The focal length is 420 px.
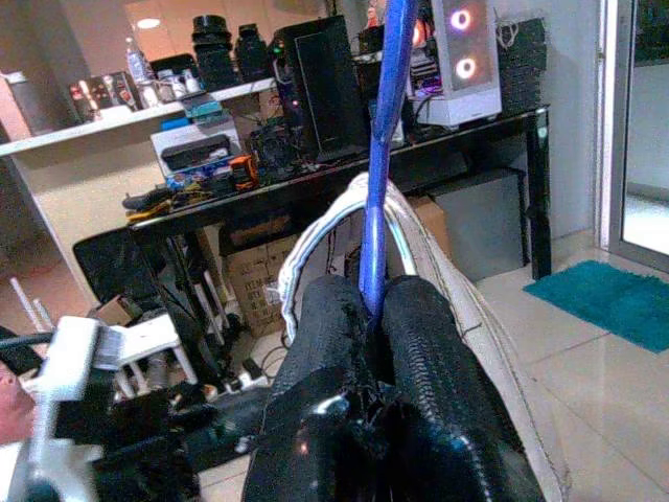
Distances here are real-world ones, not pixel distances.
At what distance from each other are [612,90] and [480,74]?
525mm

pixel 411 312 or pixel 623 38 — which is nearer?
pixel 411 312

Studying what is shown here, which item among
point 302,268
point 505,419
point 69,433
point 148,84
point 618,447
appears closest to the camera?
point 505,419

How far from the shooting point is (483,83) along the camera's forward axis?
123.5 cm

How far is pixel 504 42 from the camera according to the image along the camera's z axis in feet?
4.089

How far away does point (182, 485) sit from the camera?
22.2cm

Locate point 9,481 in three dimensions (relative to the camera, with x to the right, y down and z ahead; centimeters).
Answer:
(-14.2, 9.9, 18.4)

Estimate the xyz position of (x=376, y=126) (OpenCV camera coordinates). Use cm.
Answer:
(0.8, -2.7, 9.2)

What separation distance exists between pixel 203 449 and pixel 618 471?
100.3 cm

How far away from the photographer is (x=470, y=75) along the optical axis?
1217 mm

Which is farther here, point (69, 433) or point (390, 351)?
point (69, 433)

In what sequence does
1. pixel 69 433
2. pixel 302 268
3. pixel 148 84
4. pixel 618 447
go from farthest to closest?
pixel 148 84
pixel 618 447
pixel 69 433
pixel 302 268

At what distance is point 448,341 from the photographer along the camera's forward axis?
70 mm

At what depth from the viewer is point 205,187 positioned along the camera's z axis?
120.1cm

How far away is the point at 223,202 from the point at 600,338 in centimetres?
114.4

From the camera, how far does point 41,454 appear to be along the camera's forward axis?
0.608 ft

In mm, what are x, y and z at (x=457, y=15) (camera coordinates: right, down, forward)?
(324, -641, 1143)

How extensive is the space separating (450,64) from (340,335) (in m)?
1.283

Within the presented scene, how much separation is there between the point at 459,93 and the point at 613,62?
1.846 ft

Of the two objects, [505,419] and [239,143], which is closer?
[505,419]

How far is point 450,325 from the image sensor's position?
77mm

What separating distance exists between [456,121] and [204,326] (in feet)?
3.204

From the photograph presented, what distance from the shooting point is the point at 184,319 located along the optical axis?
123.9 centimetres
